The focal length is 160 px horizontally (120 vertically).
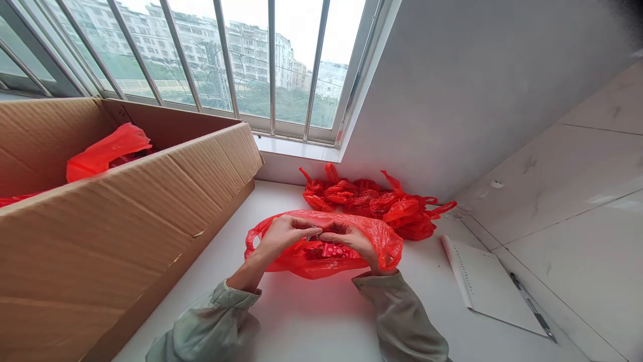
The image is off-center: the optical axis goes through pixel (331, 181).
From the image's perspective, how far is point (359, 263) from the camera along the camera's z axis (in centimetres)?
30.1

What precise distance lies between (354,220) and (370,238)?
5.4 centimetres

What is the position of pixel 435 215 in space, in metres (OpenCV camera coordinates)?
(0.280, 0.122, 0.426)

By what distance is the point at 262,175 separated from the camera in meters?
0.609

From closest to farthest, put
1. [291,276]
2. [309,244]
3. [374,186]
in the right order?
1. [291,276]
2. [309,244]
3. [374,186]

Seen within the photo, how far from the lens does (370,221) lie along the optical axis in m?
0.323

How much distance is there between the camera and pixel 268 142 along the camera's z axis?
0.653 m

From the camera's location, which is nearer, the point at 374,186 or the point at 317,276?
the point at 317,276

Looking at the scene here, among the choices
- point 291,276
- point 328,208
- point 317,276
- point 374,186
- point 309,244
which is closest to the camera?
point 317,276

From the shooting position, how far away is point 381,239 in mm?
265

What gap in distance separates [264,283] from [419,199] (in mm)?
509

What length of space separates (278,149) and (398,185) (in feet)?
1.681

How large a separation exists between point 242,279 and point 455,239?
2.379 ft

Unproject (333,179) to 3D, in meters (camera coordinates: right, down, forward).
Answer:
(0.007, -0.004, 0.545)

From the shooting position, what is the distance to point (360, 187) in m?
0.572

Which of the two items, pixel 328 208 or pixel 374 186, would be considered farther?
pixel 374 186

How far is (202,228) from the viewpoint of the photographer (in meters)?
0.251

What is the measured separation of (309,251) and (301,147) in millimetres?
505

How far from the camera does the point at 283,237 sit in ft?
0.808

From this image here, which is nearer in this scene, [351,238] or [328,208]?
[351,238]

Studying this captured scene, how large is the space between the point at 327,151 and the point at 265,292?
54.3cm

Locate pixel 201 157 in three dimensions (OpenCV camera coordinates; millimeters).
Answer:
(-204, -48, 249)

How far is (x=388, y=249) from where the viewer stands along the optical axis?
29.9cm
